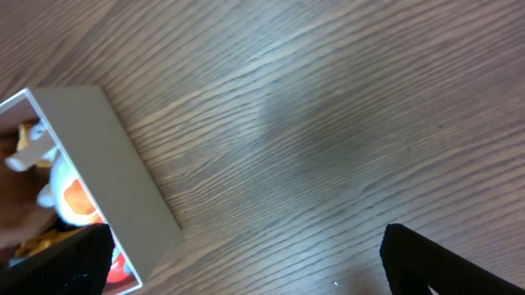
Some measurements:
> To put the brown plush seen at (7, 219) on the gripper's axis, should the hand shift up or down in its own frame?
down
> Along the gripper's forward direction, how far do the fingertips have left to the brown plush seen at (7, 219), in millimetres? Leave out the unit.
150
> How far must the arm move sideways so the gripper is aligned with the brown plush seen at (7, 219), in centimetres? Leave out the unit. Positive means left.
23.9
